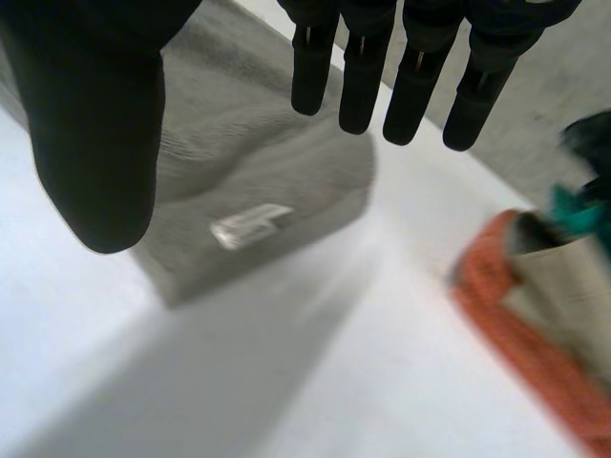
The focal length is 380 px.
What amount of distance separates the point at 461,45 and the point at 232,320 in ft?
1.942

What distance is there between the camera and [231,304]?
0.737 feet

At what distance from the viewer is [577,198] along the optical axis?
13.38 inches

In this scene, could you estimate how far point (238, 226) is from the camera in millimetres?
269

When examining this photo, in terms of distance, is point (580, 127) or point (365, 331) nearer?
point (365, 331)

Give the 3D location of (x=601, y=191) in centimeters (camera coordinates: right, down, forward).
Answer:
(25.5, -2.9, 31.7)

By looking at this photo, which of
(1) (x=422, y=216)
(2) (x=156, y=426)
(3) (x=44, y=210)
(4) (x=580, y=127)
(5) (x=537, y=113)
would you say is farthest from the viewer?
(5) (x=537, y=113)

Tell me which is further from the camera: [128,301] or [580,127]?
[580,127]

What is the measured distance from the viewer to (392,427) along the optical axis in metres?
0.220

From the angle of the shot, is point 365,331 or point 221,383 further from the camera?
point 365,331

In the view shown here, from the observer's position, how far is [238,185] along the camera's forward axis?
297 millimetres

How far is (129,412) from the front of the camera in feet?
0.536

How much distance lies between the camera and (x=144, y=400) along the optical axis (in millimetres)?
169

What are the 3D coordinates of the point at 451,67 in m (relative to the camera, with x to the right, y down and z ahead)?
(0.246, -0.262, 0.617)

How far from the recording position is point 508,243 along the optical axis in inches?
12.83

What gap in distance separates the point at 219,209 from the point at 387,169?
240 millimetres

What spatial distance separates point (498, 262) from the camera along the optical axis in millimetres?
303

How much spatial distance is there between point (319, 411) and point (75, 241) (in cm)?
16.3

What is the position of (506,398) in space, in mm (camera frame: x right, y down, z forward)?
(154, 130, 281)

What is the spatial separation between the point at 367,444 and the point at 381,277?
0.131 metres

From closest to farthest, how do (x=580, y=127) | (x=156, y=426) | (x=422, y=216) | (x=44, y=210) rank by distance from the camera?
(x=156, y=426) < (x=44, y=210) < (x=580, y=127) < (x=422, y=216)

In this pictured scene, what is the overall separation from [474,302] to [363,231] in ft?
0.366

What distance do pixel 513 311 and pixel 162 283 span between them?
259 mm
